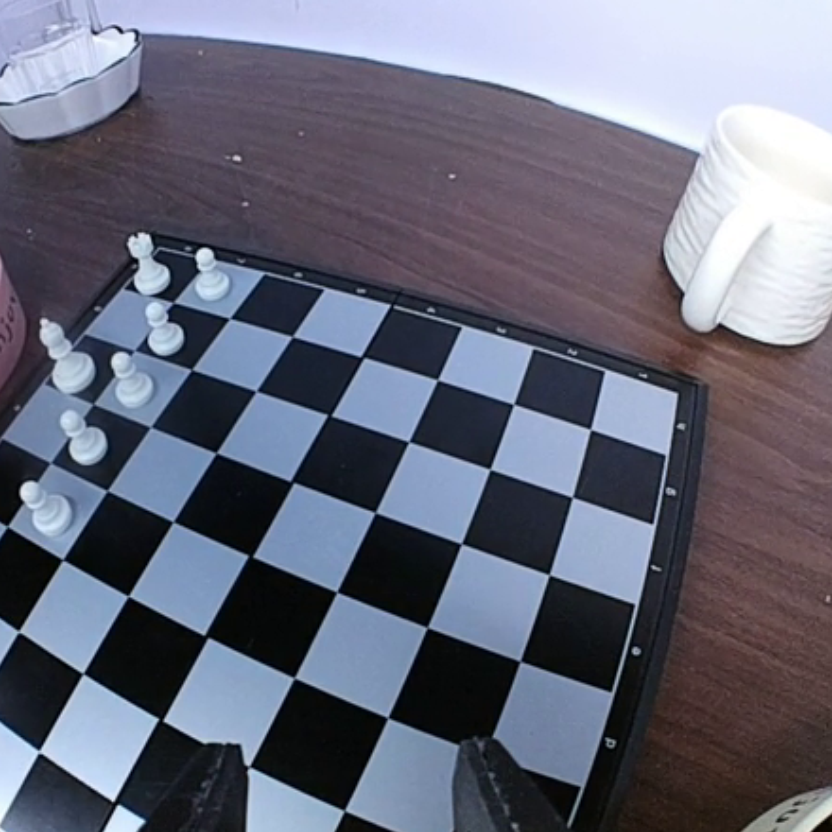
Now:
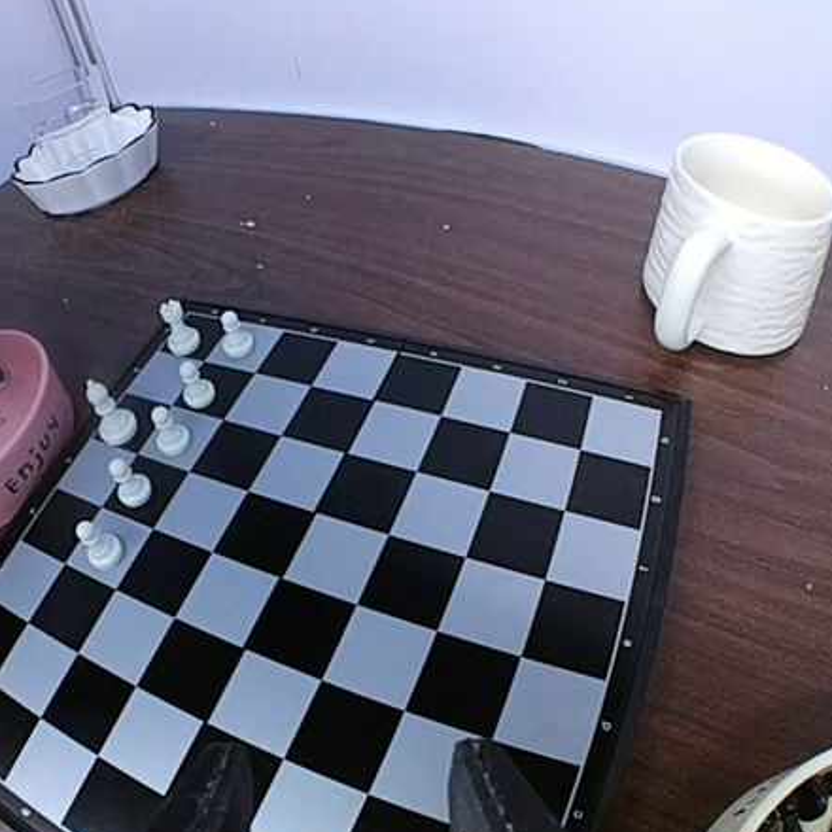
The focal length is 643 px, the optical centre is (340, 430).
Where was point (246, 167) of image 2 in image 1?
[232, 98]
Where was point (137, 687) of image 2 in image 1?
[84, 675]
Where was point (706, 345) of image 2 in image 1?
[729, 328]
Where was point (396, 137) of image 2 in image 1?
[395, 78]
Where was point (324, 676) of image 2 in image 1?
[297, 673]
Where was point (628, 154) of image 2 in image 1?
[641, 118]
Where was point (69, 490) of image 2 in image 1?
[15, 442]
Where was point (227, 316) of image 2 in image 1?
[203, 254]
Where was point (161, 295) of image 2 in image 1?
[132, 229]
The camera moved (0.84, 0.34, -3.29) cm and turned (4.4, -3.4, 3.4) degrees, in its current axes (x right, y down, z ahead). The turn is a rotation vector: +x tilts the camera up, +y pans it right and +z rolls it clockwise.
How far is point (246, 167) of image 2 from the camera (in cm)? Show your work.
In image 1: (232, 98)
Lens distortion: too large to triangulate
Estimated depth ≈ 50.1 cm
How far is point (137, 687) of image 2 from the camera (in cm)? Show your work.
In image 1: (84, 675)
Lens distortion: too large to triangulate
Estimated depth ≈ 22.3 cm
